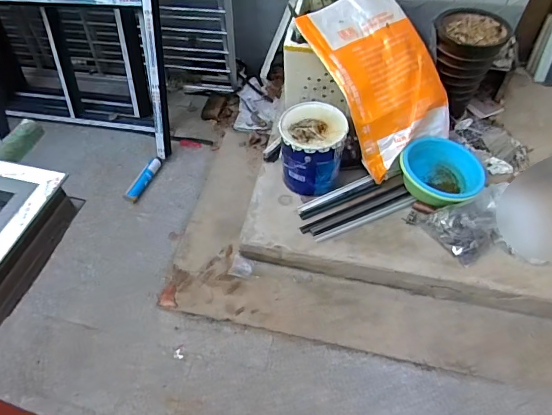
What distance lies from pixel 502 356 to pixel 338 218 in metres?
0.86

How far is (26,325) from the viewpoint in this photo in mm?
1677

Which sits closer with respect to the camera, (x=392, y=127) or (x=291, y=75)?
(x=392, y=127)

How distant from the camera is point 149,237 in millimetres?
1917

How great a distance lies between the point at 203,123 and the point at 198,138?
0.12 m

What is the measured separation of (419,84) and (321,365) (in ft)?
4.53

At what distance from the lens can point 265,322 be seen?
1.64m

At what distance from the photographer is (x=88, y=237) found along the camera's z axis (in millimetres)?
1900

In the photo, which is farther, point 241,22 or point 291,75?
point 241,22

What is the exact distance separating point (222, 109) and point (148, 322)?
1.39 m

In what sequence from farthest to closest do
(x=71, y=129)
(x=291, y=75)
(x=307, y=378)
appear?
(x=71, y=129)
(x=291, y=75)
(x=307, y=378)

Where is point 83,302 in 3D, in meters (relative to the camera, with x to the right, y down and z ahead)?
(-0.858, 0.424, 1.731)

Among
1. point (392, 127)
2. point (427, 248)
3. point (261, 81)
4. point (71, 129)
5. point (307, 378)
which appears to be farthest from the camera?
point (261, 81)

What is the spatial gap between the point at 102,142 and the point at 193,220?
0.87 meters

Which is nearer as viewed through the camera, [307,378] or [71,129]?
[307,378]

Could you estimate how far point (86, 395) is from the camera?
58.94 inches

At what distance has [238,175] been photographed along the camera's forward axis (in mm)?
2141

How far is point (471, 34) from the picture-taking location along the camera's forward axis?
1.99 m

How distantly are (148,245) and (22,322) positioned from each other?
24.29 inches

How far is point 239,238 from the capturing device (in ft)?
6.12

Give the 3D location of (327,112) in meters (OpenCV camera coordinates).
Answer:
(0.227, -0.417, 1.738)

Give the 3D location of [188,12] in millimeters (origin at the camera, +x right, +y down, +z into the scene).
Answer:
(-543, -1201, 2427)

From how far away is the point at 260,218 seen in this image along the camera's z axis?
5.913 feet
